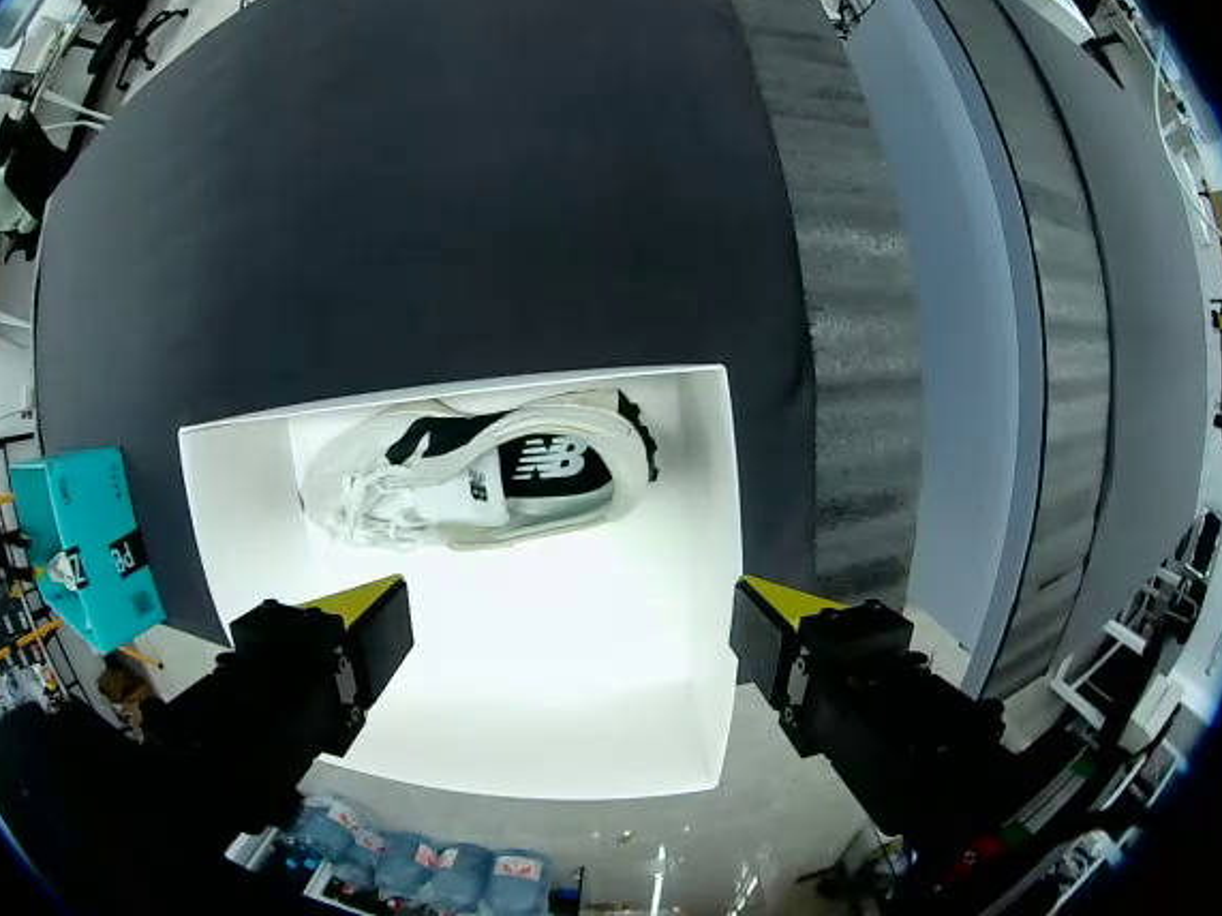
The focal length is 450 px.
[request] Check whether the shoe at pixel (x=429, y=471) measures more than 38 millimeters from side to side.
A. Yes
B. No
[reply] A
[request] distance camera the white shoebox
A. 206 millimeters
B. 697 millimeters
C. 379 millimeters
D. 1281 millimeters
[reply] C
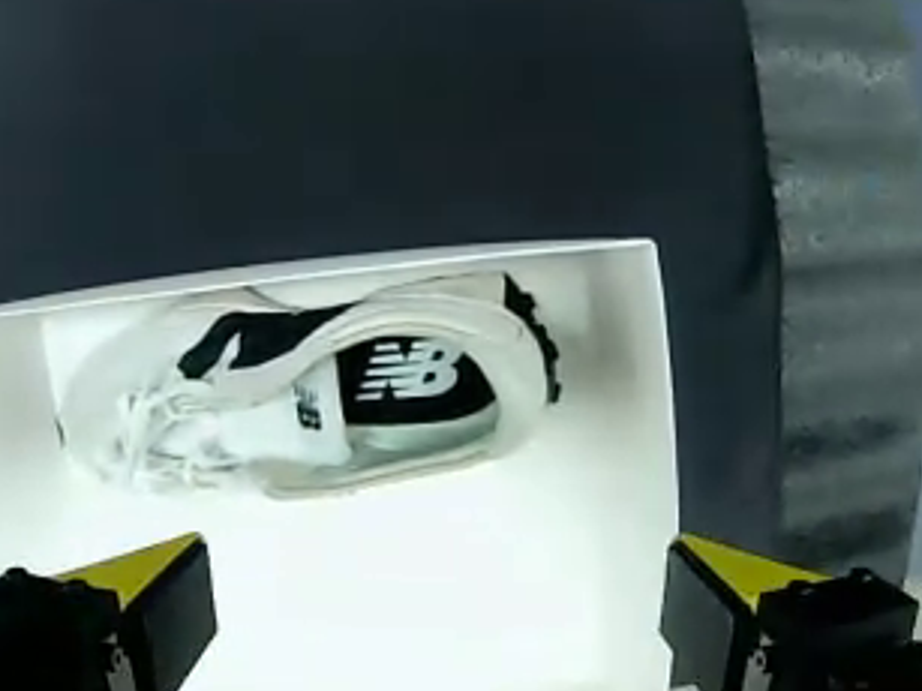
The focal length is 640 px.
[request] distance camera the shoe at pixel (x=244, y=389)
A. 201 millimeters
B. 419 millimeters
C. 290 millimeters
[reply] C
